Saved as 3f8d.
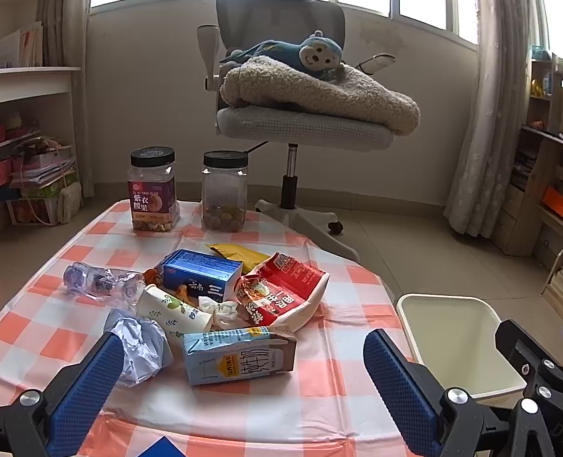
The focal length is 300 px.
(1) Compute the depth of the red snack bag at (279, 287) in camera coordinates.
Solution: 0.406 m
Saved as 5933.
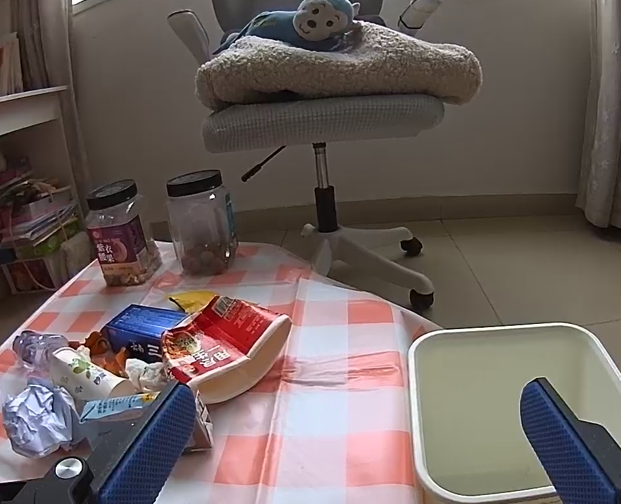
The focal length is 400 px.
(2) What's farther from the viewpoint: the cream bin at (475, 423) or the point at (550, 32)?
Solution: the point at (550, 32)
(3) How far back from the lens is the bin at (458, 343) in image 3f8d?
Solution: 0.492 m
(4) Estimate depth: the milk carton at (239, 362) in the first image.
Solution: 0.293 m
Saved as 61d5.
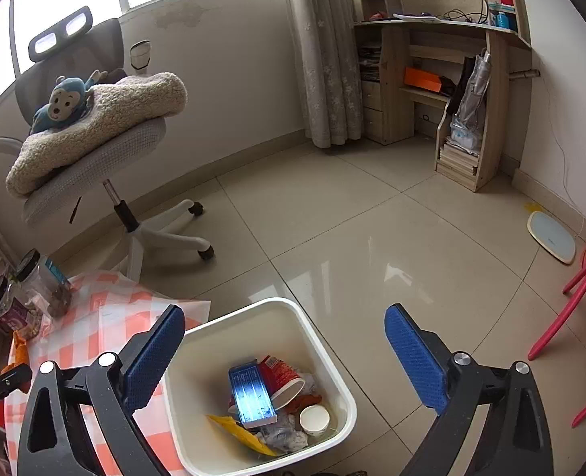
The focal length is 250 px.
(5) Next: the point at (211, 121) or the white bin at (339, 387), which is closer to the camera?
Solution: the white bin at (339, 387)
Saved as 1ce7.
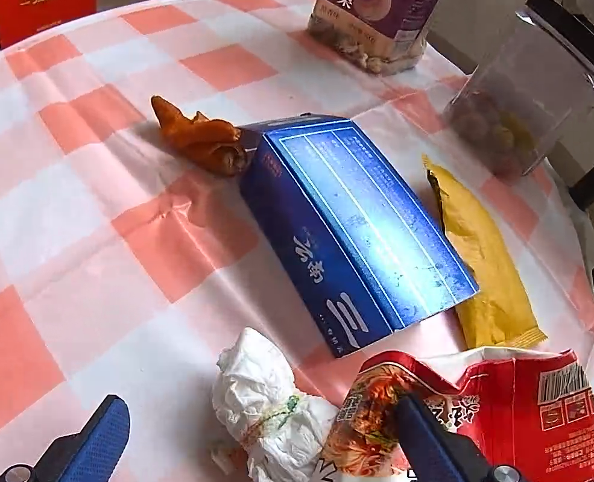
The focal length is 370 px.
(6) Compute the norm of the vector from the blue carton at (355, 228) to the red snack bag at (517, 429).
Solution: 0.107 m
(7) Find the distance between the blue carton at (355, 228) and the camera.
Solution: 0.153 m
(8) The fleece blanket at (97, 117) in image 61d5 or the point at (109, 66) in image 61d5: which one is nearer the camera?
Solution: the fleece blanket at (97, 117) in image 61d5
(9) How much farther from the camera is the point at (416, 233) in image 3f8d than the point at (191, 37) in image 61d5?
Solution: 0.579 m
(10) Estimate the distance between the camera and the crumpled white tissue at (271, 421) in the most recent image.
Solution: 0.112 m
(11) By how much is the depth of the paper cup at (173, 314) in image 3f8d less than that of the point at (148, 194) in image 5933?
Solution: 1.241 m
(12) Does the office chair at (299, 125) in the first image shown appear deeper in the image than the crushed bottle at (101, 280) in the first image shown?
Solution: yes
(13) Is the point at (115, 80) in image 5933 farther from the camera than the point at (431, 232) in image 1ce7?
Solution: yes
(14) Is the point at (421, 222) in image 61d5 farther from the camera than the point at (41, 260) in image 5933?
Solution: no
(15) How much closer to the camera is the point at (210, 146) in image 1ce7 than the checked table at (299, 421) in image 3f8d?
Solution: 0.075 m
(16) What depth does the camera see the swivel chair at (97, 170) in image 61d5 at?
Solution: 0.418 m
